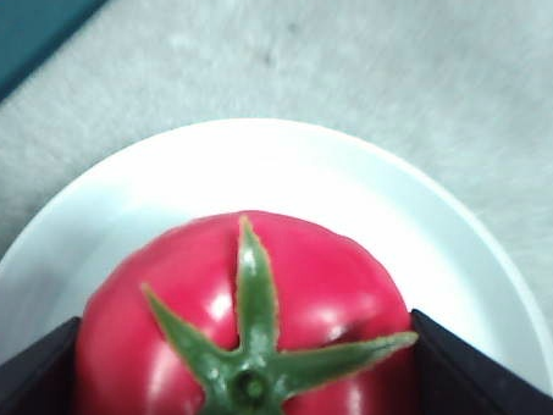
depth at the tomato at (216, 319) ... 0.110m
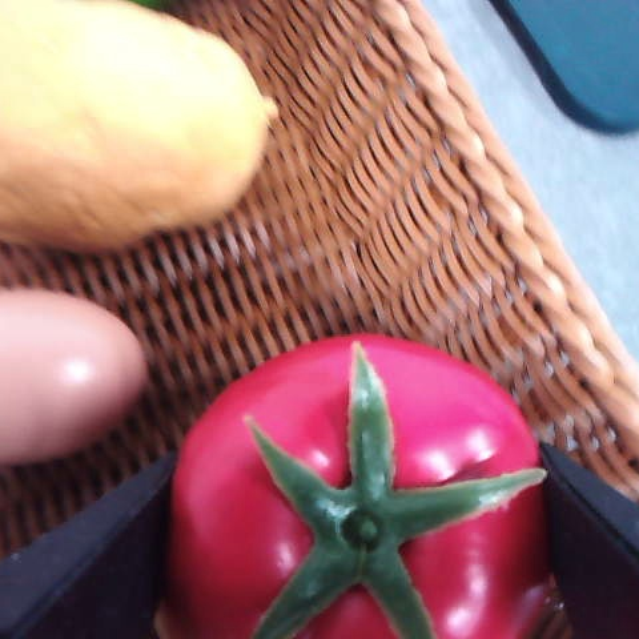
depth at the orange-yellow fruit at (73, 120) ... 0.143m
